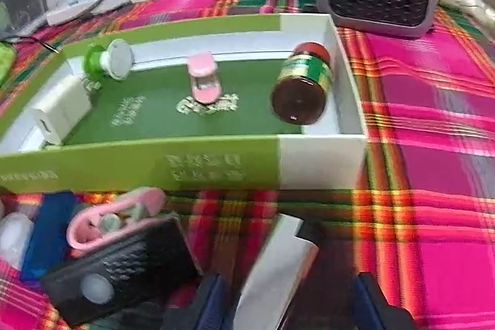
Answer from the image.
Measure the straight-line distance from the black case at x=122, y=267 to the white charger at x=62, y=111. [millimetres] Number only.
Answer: 140
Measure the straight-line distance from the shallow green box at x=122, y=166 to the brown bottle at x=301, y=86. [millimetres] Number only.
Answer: 99
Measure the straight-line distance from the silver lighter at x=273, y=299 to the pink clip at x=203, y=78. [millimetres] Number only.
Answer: 138
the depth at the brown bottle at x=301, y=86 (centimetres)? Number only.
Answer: 16.1
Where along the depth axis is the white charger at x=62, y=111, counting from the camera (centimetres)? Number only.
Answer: 17.2
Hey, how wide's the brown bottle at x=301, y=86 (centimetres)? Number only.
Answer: 2.9
